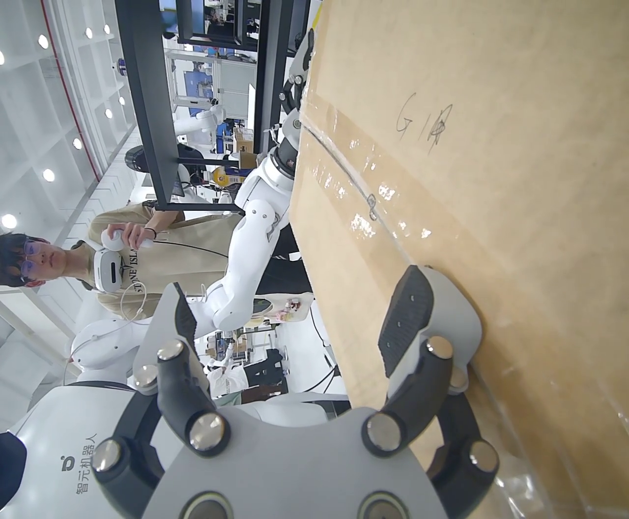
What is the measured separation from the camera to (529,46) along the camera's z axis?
0.06 m

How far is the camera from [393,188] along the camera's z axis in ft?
0.41

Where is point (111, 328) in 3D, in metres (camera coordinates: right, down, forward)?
(-0.409, 0.145, 0.477)

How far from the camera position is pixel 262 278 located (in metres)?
1.08

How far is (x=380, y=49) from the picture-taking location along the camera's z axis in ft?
0.42

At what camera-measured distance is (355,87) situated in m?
0.16

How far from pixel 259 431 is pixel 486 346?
0.08 meters

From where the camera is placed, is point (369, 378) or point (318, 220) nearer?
point (369, 378)

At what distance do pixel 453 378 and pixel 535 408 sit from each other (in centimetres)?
2.6

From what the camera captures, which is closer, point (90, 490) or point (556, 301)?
point (556, 301)

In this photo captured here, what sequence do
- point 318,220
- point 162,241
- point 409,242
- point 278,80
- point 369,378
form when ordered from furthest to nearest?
point 162,241
point 278,80
point 318,220
point 369,378
point 409,242

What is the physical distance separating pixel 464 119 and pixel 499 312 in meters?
0.07

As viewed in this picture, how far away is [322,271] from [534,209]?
172mm

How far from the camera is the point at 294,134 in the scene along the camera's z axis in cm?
32.2

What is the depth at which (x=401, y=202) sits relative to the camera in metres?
0.12

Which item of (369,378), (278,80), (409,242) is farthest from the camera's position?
(278,80)

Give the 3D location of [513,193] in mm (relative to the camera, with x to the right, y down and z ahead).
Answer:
(66, -21, 72)

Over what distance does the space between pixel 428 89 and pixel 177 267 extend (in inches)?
38.47

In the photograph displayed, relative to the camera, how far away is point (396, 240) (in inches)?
4.99

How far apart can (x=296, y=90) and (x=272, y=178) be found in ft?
0.41

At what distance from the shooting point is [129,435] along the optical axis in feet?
0.21

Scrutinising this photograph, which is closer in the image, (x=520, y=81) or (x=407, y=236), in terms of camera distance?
(x=520, y=81)

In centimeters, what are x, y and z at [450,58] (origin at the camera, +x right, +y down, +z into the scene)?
(5.7, -8.1, 8.8)
